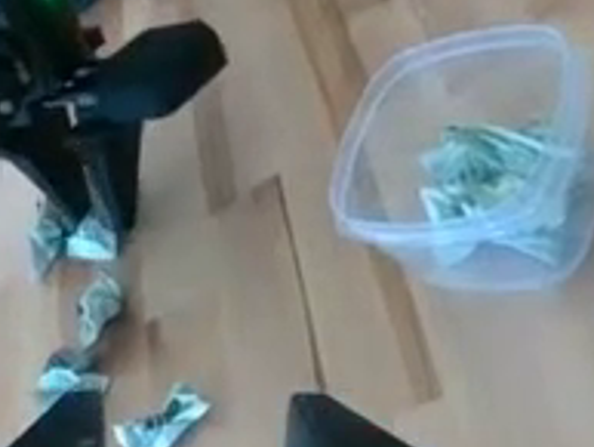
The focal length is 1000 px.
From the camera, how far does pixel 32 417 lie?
0.510 meters

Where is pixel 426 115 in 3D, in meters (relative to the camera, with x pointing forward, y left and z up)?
(0.438, -0.051, 0.045)

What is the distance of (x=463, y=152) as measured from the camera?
399mm

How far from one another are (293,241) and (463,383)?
127mm

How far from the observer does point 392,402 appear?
0.397 meters

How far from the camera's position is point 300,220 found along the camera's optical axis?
484 mm

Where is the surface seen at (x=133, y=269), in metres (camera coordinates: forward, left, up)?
(0.532, 0.089, -0.025)

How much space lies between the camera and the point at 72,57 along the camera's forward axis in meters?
0.470

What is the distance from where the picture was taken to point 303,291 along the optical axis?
0.458m

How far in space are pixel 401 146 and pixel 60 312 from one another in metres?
0.229

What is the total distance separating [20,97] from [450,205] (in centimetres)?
19.6

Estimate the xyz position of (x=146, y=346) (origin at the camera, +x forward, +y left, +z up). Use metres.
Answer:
(0.492, 0.076, -0.061)

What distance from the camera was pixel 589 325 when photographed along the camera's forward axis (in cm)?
36.6

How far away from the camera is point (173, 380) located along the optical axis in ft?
1.536

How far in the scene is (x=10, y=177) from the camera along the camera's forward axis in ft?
2.227
